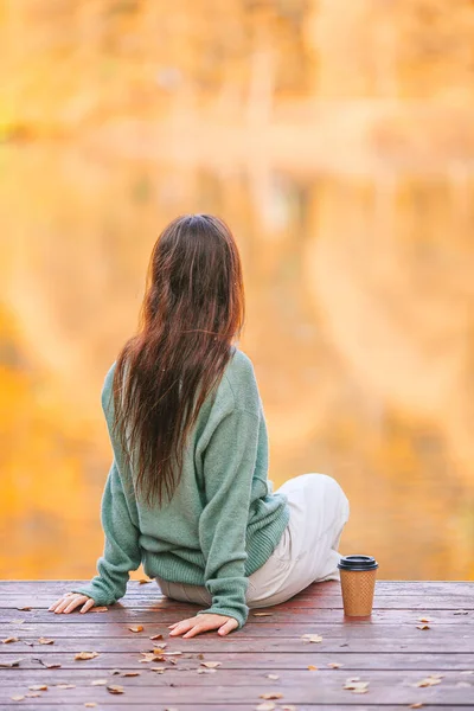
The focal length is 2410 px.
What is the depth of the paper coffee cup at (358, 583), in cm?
475.4
